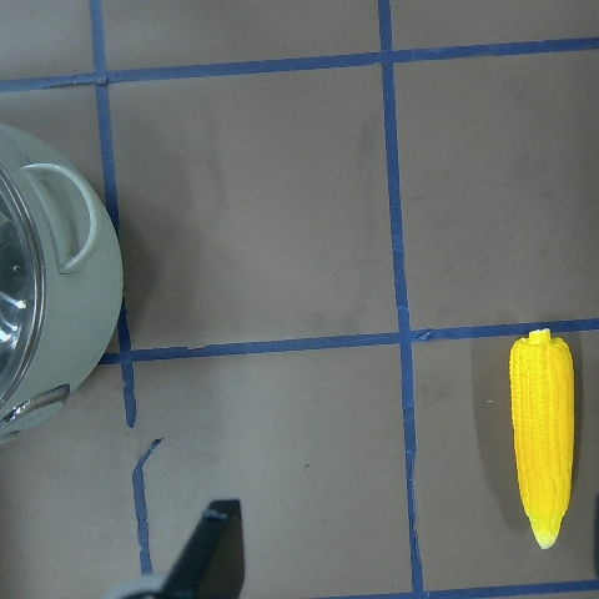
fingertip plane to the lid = 11.9in
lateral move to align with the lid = 12.0in left
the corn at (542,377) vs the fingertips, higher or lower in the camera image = higher
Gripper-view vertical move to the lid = up
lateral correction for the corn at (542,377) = right
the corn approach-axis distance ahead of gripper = 11.9in
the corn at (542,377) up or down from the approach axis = down
